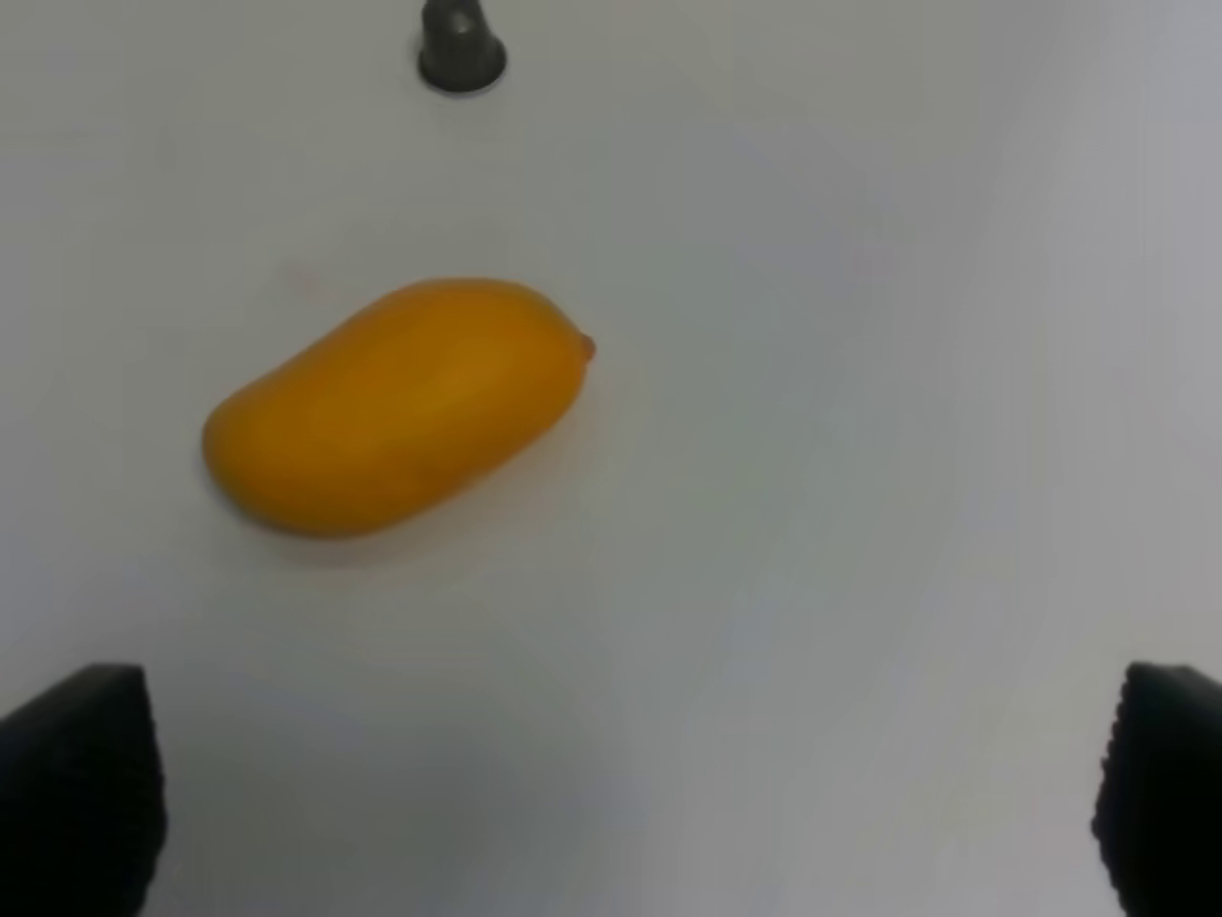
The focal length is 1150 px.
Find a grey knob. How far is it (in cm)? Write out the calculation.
Position in the image: (461, 46)
Edge pixels: (421, 47), (503, 47)
Span in the image = 503 − 421 = 82 px
Actual span ≈ 3.2 cm
Depth = focal length × actual span / span in the image = 1150 × 3.2 / 82 = 44.9 cm
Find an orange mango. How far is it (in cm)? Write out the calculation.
Position in the image: (398, 402)
Edge pixels: (245, 509), (555, 306)
Span in the image = √((555 − 245)² + (509 − 306)²) = 371 px
Actual span ≈ 11.5 cm
Depth = focal length × actual span / span in the image = 1150 × 11.5 / 371 = 35.6 cm
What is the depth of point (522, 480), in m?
0.384
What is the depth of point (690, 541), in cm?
37.2
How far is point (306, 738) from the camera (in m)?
0.346
